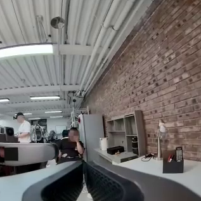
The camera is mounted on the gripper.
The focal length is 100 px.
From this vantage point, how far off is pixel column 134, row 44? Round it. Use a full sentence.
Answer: The distance from the camera to pixel column 134, row 44 is 1.4 m.
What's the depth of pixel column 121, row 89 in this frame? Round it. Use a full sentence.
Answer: In this image, the depth of pixel column 121, row 89 is roughly 1.8 m.
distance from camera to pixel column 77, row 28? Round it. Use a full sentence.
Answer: Seen from the camera, pixel column 77, row 28 lies at a depth of 1.6 m.
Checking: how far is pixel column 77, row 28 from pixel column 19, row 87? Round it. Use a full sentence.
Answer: From pixel column 77, row 28 to pixel column 19, row 87 it is 3.0 m.
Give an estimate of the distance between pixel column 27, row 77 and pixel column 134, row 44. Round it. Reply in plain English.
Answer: Straight-line distance, pixel column 27, row 77 to pixel column 134, row 44: 3.0 m.
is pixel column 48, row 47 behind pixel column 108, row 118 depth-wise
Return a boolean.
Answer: false
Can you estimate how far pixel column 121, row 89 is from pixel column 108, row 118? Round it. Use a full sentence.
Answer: Pixel column 121, row 89 lies at a distance from pixel column 108, row 118 of about 0.8 m.
